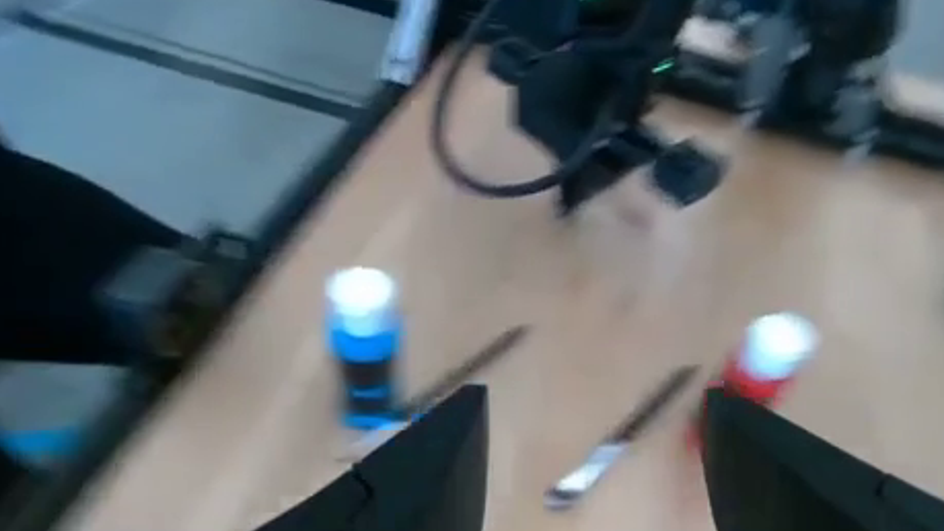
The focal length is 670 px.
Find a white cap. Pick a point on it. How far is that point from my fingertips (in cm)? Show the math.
Where the fingertips would meet: at (605, 415), depth ≈ 10.9 cm
White cap: at (362, 287), depth ≈ 30.9 cm
Forward = object depth - fingertip depth = 30.9 - 10.9 = 20.0 cm
Right of the fingertips ≈ -9.2 cm
Down from the fingertips ≈ -2.5 cm
Total distance = √(forward² + right² + down²) = √(20.0² + (-9.2)² + (-2.5)²) = 22.2 cm
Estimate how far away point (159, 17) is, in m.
2.147
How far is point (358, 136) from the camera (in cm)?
54.1
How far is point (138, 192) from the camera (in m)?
1.640
